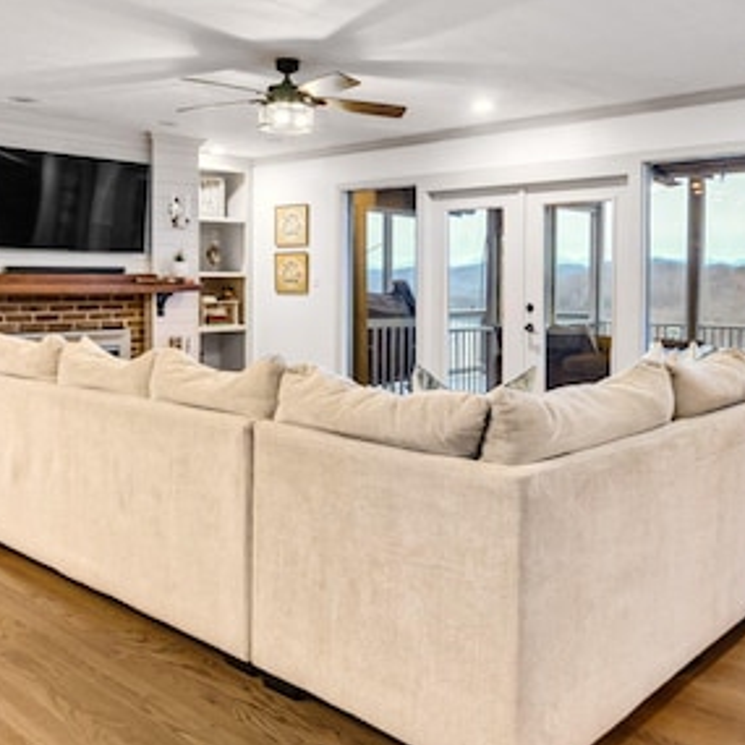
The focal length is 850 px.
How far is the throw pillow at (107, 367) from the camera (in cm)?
332.2
